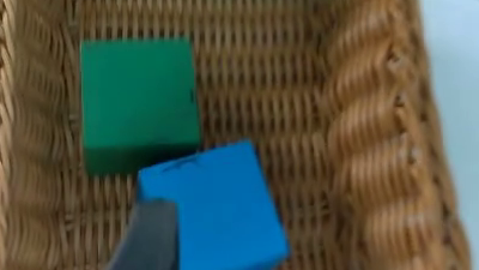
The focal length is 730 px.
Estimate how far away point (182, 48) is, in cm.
32.5
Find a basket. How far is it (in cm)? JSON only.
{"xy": [30, 102], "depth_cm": 33.1}
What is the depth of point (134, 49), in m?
0.323
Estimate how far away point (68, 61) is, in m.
0.371
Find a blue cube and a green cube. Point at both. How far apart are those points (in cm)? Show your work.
Blue cube: pixel (222, 216), depth: about 29.6 cm
Green cube: pixel (139, 102), depth: about 31.3 cm
Offset across the image: about 5.6 cm
Depth offset = 31.3 - 29.6 = 1.7 cm
Total distance = sqrt(offset across the image^2 + depth offset^2) = sqrt(5.6^2 + 1.7^2) = 5.9 cm
